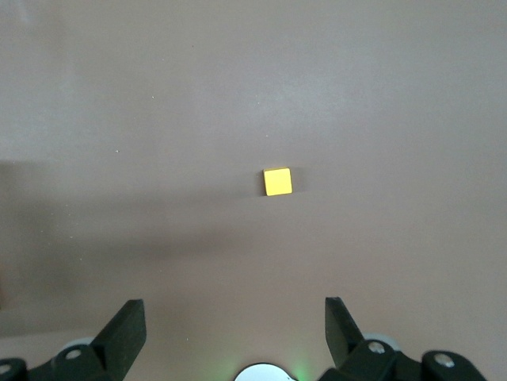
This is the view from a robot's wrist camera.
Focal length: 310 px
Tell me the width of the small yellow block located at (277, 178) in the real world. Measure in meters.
0.053 meters
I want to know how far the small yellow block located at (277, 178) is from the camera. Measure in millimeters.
620 millimeters
